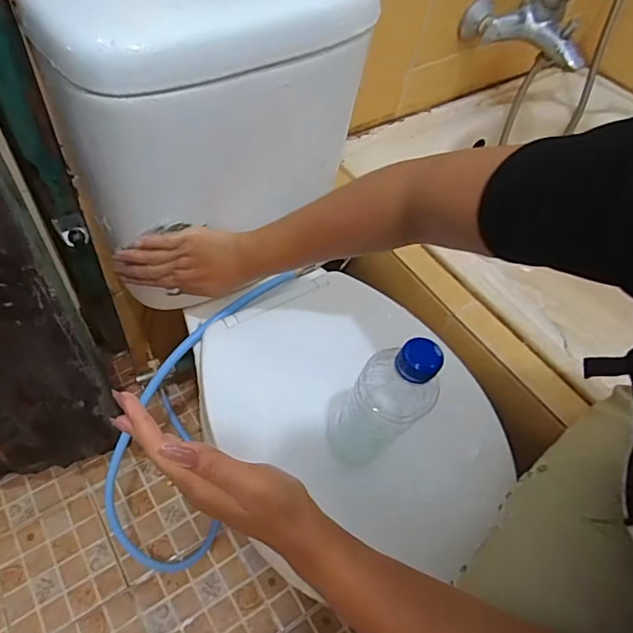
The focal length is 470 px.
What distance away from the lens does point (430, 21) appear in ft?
2.693

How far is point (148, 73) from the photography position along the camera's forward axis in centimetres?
39.4

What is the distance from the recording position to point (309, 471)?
53.9cm

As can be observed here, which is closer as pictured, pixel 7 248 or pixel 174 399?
pixel 7 248

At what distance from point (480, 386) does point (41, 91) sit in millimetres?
635

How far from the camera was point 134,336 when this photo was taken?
0.877m

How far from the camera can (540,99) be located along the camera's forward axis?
3.402 feet

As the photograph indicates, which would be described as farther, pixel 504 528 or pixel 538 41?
pixel 538 41

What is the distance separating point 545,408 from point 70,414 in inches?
24.52

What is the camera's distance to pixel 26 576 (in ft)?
2.551

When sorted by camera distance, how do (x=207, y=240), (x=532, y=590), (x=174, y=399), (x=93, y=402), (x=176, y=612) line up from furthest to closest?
(x=174, y=399) → (x=176, y=612) → (x=93, y=402) → (x=207, y=240) → (x=532, y=590)

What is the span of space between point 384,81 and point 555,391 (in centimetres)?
57.9

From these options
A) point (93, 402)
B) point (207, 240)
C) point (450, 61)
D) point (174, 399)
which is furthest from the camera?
point (174, 399)

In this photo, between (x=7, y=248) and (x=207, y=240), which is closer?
(x=7, y=248)

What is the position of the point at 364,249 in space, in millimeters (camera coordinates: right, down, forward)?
(43, -65, 472)

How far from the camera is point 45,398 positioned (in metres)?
0.569

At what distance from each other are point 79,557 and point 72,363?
499mm

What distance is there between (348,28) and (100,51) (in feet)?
0.822

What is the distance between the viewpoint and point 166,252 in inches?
21.15

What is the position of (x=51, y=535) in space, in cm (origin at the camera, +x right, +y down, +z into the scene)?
(-50.8, 41.8, 81.9)

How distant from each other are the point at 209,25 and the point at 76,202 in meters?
0.327

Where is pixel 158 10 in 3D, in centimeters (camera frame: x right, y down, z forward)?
(-14.1, -26.9, 40.3)

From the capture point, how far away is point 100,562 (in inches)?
32.00
